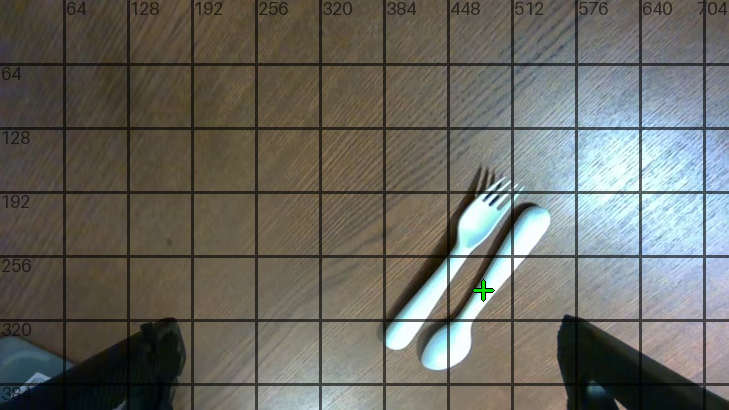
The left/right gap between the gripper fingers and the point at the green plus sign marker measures 3.6 inches right.
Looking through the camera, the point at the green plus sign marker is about 10.9 inches away.
